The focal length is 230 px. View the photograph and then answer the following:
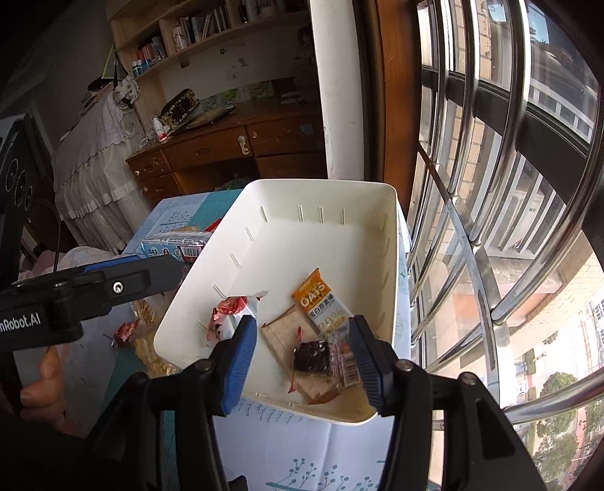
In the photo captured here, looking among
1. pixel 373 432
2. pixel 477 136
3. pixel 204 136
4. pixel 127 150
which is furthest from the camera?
pixel 127 150

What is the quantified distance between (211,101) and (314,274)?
4.822 feet

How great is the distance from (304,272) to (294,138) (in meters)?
0.679

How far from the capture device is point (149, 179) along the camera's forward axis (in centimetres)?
106.7

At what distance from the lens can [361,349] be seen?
95mm

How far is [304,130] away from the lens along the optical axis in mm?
775

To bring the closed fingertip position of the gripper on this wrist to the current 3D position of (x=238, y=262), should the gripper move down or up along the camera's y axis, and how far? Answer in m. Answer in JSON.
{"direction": "up", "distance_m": 0.034}

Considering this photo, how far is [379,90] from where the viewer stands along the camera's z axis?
0.420 m

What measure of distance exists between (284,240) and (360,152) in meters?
0.428

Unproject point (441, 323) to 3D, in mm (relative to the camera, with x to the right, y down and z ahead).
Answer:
(423, 193, 595)

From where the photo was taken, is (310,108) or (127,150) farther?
(127,150)

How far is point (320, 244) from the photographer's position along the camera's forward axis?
0.376m

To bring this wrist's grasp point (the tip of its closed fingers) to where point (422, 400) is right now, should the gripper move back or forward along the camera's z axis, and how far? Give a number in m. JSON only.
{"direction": "back", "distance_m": 0.074}

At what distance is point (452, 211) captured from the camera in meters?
0.309

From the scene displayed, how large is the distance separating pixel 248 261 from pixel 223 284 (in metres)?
0.064

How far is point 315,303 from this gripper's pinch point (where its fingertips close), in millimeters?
154

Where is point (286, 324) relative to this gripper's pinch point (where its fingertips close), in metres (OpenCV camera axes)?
(-0.021, 0.041, 0.144)

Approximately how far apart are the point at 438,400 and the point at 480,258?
0.842ft

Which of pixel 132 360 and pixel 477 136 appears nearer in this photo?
pixel 132 360

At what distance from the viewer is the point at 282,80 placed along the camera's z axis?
1.004 m

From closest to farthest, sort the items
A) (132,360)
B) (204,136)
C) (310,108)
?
(132,360) < (310,108) < (204,136)

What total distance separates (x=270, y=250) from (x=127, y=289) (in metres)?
0.304

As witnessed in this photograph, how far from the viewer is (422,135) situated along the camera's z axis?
0.446 metres

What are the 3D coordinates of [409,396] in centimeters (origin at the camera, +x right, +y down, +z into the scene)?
(3.4, 4.3, 5.9)

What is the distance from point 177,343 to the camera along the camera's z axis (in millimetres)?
239

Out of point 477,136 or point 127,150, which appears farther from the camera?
point 127,150

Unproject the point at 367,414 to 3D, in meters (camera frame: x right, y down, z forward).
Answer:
(0.057, 0.136, 0.166)
